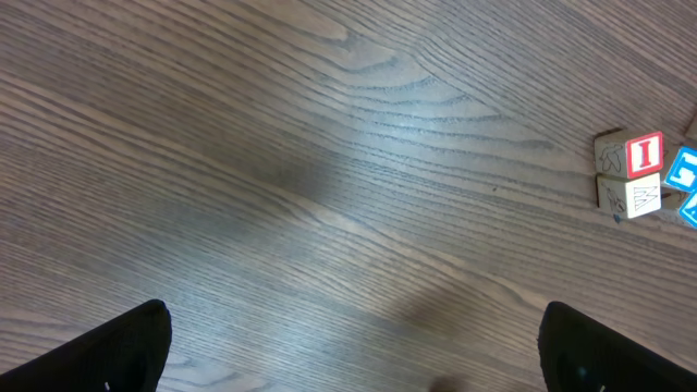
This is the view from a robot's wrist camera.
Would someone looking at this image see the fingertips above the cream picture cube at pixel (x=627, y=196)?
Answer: No.
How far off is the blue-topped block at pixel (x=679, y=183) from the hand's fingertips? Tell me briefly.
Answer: 32.1cm, roughly.
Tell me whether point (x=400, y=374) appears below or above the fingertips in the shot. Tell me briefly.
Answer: Point (x=400, y=374) appears below the fingertips in the shot.
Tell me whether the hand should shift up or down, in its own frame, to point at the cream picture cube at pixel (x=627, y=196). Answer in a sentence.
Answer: Shift down.
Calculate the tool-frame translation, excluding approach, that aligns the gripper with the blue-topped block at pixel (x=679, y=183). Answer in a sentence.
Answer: It's 26.0cm right and 4.0cm down.
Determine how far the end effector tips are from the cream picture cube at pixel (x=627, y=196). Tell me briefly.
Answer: Roughly 28.4cm.
